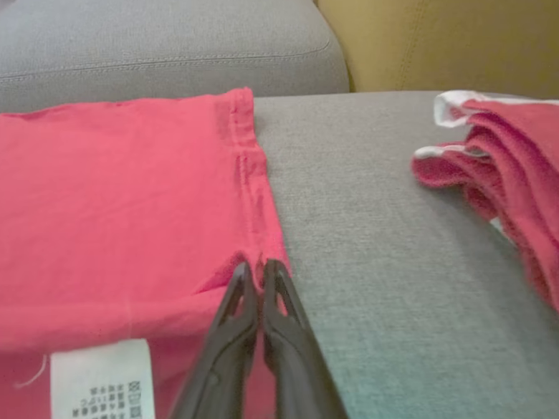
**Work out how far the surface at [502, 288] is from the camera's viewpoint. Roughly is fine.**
roughly 16 cm

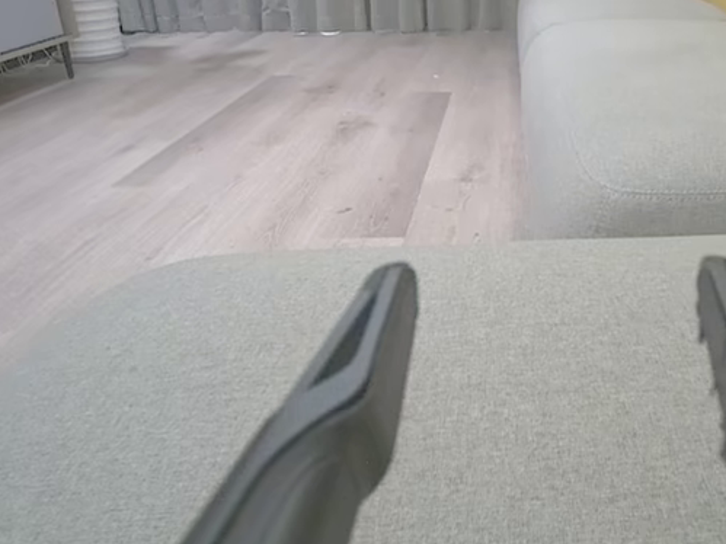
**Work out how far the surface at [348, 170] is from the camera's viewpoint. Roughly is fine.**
roughly 182 cm

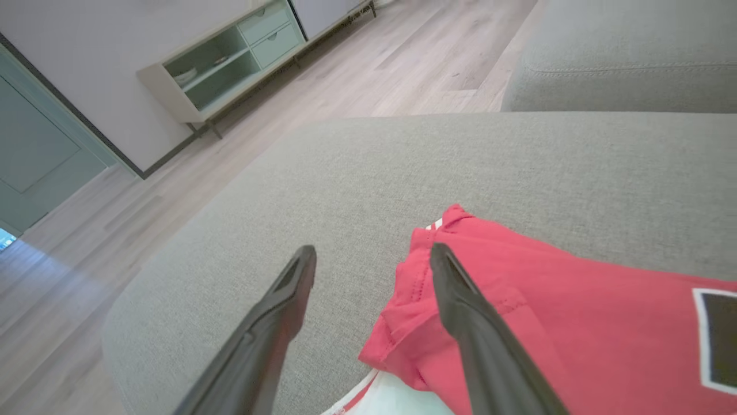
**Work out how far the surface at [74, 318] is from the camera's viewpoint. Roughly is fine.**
roughly 108 cm

